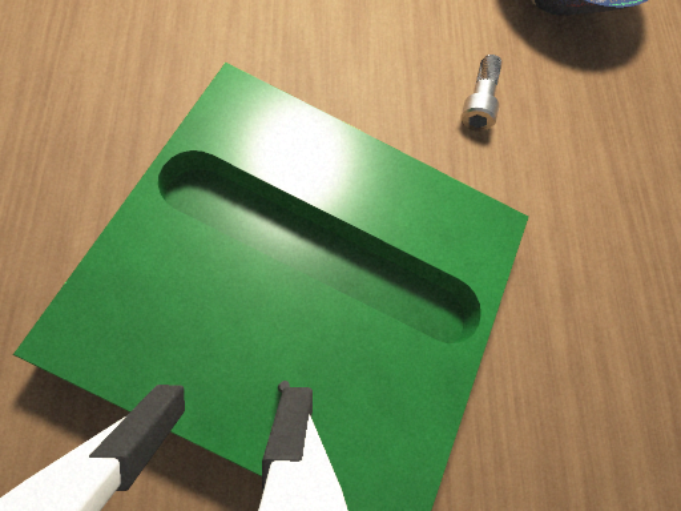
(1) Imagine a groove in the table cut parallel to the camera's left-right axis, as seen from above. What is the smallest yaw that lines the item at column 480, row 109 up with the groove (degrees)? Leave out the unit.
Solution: 73
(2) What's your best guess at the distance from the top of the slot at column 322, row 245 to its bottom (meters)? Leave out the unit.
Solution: 0.02
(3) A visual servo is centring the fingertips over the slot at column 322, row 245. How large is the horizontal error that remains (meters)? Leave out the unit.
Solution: 0.09
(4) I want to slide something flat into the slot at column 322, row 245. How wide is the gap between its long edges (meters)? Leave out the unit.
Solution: 0.04
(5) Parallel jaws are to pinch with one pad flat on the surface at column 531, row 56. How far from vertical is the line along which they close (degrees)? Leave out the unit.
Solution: 0
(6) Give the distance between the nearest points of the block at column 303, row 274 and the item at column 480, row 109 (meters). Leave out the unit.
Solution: 0.06
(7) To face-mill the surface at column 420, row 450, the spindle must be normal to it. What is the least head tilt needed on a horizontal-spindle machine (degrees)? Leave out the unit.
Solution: 90
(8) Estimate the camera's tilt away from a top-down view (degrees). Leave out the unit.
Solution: 21
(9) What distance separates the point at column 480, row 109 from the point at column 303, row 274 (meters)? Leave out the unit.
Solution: 0.17
